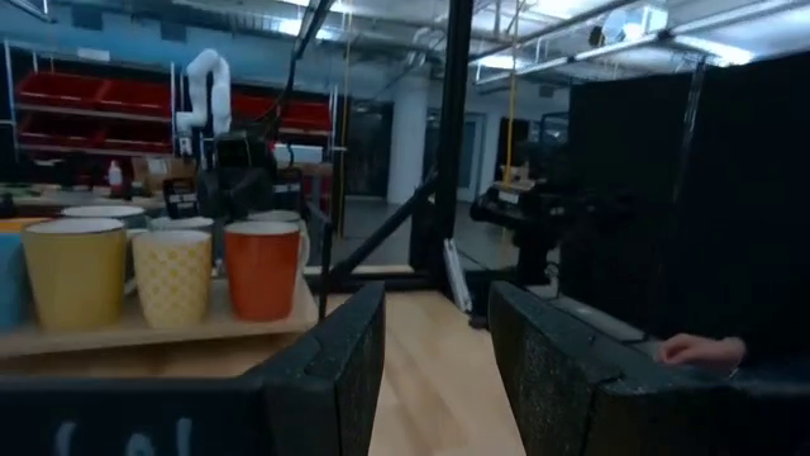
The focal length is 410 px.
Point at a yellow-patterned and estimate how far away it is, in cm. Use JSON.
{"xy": [172, 252], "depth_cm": 46.6}
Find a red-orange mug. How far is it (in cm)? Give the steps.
Pixel: (262, 248)
Opposite edges: (227, 271), (296, 271)
Span in pixels = 296 - 227 = 69 px
Actual span ≈ 8.5 cm
Depth = focal length × actual span / span in pixels = 410 × 8.5 / 69 = 50.5 cm
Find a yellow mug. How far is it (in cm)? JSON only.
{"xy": [74, 247], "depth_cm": 44.4}
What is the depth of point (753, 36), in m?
4.034
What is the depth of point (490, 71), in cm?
478.8
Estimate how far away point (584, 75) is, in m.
5.044
